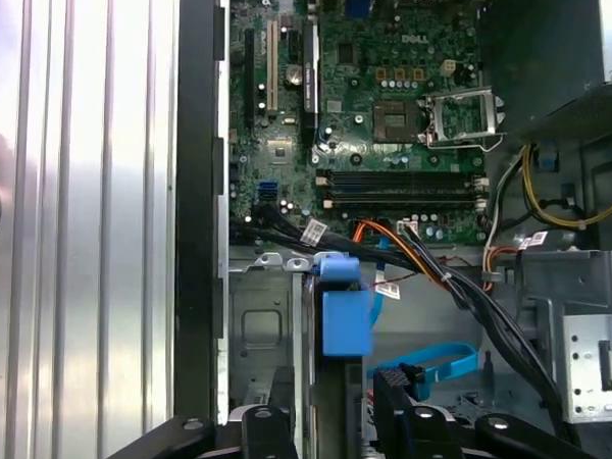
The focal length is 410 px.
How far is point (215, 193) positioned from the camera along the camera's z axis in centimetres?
21.9

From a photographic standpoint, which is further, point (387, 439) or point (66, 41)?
point (66, 41)

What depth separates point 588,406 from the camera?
0.23 meters

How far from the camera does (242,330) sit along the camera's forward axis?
37.5 cm

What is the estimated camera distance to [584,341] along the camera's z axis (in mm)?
230

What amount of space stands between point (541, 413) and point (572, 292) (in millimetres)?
107

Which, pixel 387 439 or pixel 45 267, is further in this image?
pixel 45 267

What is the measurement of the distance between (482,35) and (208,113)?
0.32 meters

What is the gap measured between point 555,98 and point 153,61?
358mm

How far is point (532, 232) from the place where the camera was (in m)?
0.39

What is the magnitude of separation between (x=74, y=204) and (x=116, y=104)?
0.10m

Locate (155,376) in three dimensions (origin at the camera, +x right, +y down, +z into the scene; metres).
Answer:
(-0.139, 0.137, 0.374)

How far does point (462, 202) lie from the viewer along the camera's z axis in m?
0.37

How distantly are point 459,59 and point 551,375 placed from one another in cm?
29.4

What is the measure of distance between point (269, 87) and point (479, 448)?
332mm

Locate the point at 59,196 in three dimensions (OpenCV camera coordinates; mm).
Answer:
(-234, -31, 383)

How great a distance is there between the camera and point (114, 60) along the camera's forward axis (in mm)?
398

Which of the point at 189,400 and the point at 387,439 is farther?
the point at 189,400

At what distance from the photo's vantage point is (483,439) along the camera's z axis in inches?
4.05

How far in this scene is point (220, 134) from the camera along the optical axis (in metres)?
0.22

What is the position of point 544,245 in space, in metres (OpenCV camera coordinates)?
(0.178, 0.012, 0.299)

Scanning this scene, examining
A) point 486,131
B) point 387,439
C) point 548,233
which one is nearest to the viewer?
point 387,439

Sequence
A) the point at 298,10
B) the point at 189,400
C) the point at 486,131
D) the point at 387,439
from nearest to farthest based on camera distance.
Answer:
the point at 387,439 → the point at 189,400 → the point at 486,131 → the point at 298,10
